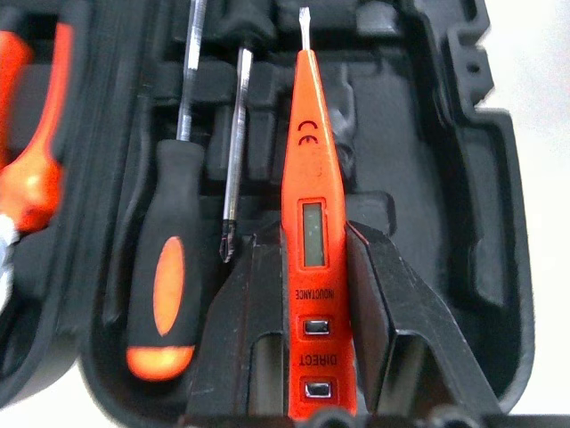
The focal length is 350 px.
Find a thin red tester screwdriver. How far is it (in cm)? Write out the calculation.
Pixel: (309, 224)
Edges: (282, 214), (345, 212)
Apparent size = √((345 - 282)² + (214 - 212)²) = 63 px
Actual size ≈ 1.6 cm
Depth = focal length · actual size / apparent size = 350 · 1.6 / 63 = 8.9 cm
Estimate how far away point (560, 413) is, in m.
0.111
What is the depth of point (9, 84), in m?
0.139
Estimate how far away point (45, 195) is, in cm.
11.8
